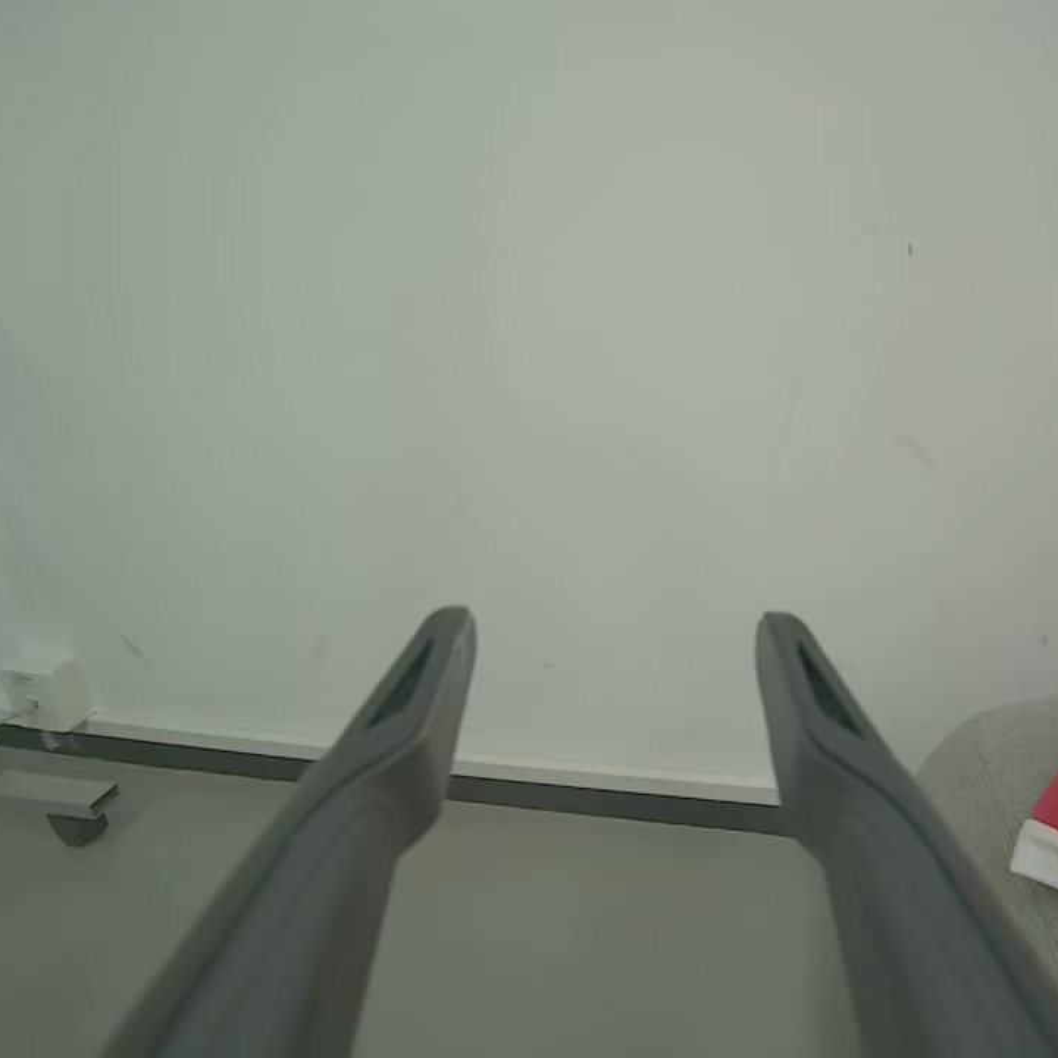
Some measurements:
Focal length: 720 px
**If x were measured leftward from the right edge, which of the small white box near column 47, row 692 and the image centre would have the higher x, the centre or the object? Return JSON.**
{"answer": "the object"}

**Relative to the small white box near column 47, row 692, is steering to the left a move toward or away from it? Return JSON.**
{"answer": "toward"}

